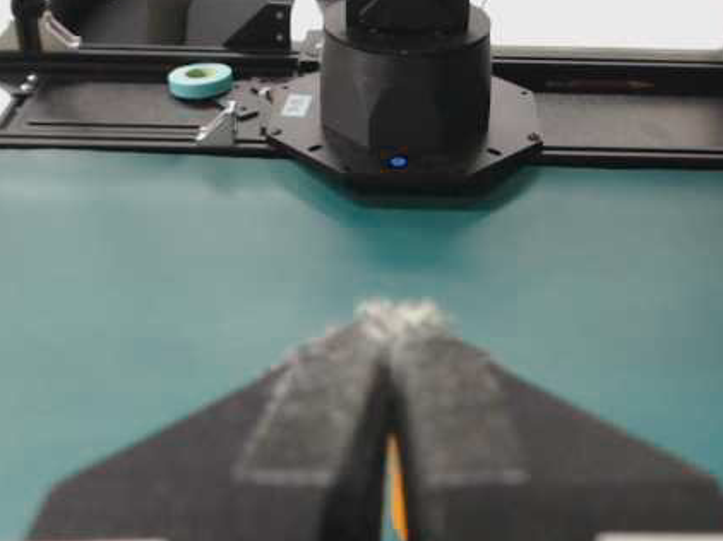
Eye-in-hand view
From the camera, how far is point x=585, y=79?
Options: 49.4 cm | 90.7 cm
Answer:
90.7 cm
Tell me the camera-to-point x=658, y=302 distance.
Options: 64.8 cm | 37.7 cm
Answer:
64.8 cm
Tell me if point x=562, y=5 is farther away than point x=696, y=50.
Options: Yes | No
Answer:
Yes
